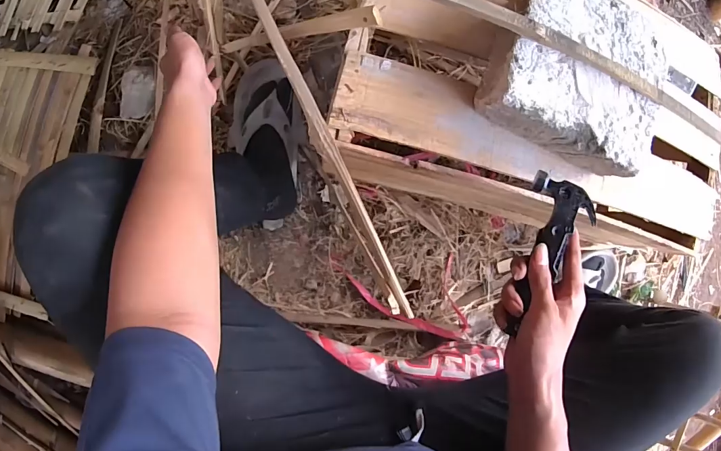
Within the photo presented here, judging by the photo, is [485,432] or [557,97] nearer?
[557,97]

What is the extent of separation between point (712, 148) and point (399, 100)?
0.510 meters

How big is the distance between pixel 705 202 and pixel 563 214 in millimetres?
361

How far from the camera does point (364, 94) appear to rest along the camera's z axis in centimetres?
43.1

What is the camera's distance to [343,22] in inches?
14.37

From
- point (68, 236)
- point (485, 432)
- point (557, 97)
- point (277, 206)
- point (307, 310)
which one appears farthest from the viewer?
point (307, 310)

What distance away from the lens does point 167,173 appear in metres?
0.314

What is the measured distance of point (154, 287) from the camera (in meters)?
0.259

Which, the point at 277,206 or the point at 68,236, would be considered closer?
the point at 68,236

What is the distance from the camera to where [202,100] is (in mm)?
385

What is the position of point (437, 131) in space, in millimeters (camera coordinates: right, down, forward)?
(82, -102, 435)

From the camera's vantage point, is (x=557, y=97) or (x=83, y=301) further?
(x=557, y=97)

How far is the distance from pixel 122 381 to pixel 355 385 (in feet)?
0.898

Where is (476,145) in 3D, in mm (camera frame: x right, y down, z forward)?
(127, -89, 442)

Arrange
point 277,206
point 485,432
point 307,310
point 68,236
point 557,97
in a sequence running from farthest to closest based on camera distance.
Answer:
point 307,310, point 277,206, point 485,432, point 557,97, point 68,236

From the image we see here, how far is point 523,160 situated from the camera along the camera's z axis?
0.453 m

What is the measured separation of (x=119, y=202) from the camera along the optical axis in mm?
303

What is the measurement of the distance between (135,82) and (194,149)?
17.82 inches

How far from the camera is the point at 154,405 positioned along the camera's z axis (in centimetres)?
19.1

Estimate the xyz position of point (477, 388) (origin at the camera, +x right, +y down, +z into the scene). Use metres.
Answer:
(0.133, 0.186, 0.437)

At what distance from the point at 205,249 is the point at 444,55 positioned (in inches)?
25.84

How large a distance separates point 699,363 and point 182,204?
529mm

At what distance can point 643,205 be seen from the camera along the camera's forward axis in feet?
1.543
